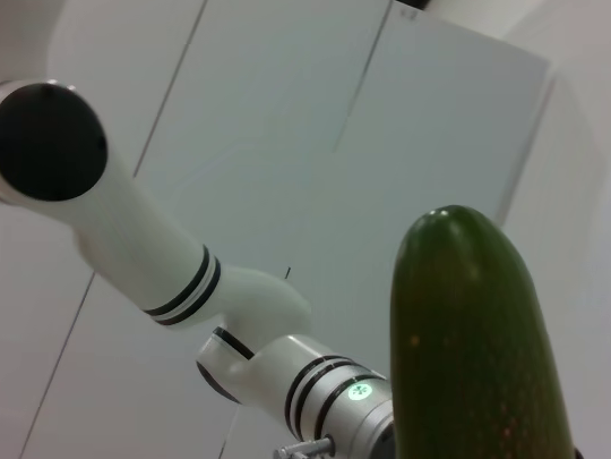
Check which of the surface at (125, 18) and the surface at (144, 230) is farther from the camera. The surface at (125, 18).
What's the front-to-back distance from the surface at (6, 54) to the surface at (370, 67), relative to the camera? 791 millimetres.
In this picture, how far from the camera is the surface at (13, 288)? 1075 millimetres.
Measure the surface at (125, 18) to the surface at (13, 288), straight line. 468 millimetres.
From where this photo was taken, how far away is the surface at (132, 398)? 1071 millimetres.
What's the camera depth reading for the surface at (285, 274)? 1118 millimetres.
